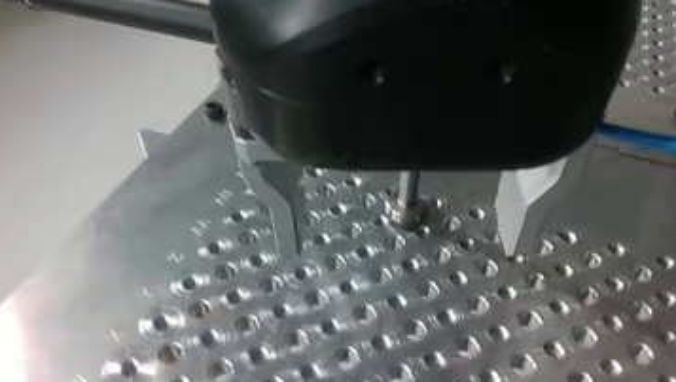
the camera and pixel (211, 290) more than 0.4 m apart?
no
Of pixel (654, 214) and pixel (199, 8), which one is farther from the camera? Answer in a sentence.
Of the pair pixel (199, 8) and pixel (654, 214), the one farther out is pixel (199, 8).
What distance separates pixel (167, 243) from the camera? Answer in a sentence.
The distance from the camera to pixel (167, 243) is 0.247 m.
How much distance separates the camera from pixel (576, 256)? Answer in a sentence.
Pixel (576, 256) lies at roughly 0.240 m from the camera.
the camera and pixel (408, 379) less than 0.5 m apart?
yes
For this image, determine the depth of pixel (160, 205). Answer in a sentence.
Pixel (160, 205) appears at a camera distance of 0.265 m.
